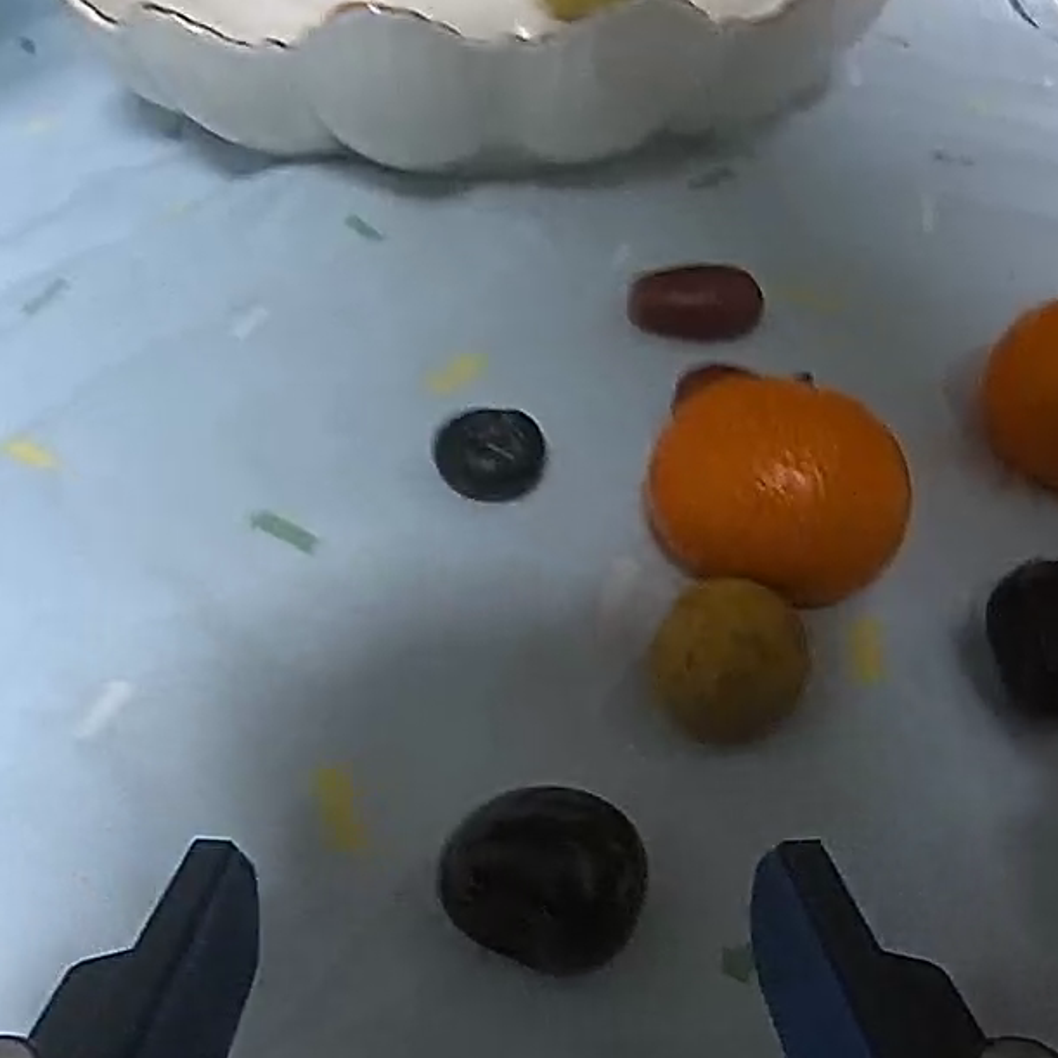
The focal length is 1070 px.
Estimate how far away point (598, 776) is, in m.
0.173
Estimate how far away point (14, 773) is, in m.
0.172
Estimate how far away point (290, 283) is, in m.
0.264
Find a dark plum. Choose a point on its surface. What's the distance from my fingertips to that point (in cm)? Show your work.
Where the fingertips would meet: at (501, 866), depth ~ 13.1 cm
Dark plum: at (544, 880), depth ~ 14.3 cm
Forward = object depth - fingertip depth = 14.3 - 13.1 = 1.2 cm
Right of the fingertips ~ 0.6 cm
Down from the fingertips ~ 0.5 cm
Straight-line distance = sqrt(forward**2 + right**2 + down**2) = sqrt(1.2**2 + 0.6**2 + 0.5**2) = 1.4 cm
